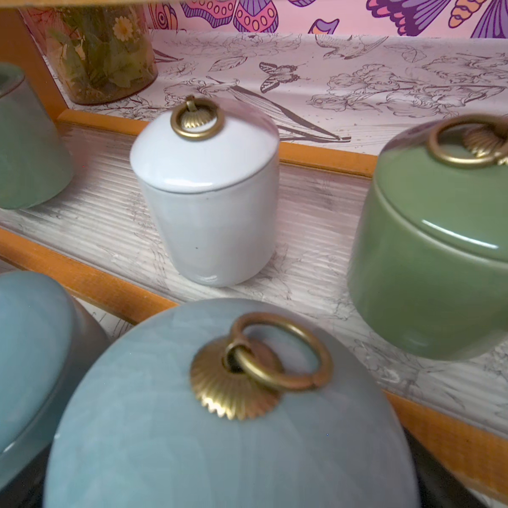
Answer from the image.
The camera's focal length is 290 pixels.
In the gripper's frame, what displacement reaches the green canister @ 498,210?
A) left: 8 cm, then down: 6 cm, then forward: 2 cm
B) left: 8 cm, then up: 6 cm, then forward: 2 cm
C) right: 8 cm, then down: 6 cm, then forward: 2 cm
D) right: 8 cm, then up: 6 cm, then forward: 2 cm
D
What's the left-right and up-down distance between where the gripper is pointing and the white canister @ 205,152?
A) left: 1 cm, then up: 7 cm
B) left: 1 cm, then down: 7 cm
A
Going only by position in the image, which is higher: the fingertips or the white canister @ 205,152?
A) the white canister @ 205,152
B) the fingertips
A
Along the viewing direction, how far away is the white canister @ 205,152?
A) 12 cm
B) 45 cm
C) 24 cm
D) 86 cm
A
